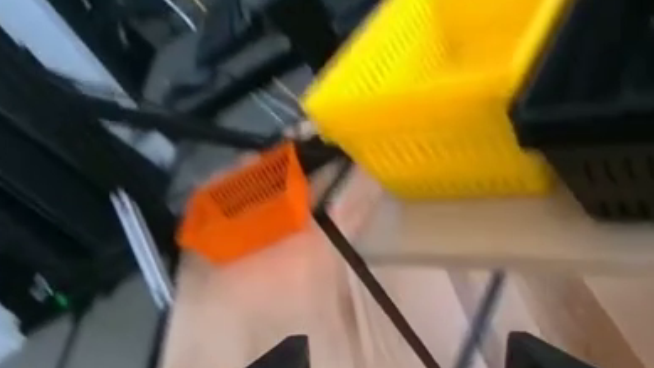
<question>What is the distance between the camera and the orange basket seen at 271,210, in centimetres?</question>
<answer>62.8 centimetres</answer>
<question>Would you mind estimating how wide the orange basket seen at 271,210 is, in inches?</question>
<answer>6.7 inches</answer>
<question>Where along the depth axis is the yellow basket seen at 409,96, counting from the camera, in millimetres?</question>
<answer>231 millimetres</answer>
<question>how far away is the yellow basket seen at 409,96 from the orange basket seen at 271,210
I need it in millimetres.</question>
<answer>415 millimetres</answer>
